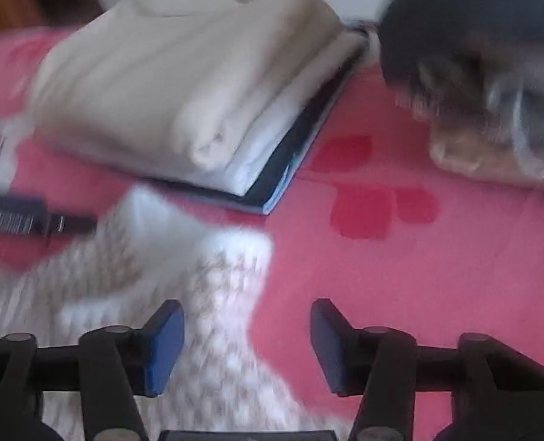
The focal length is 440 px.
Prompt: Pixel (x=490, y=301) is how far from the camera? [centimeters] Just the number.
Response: 21.7

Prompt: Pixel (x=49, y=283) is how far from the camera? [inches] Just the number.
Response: 10.9

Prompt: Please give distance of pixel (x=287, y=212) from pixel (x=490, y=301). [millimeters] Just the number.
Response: 141

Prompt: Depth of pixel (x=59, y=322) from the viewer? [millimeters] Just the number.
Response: 237

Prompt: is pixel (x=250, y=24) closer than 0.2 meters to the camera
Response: nope

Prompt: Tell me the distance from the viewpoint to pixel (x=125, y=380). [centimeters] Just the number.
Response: 7.4

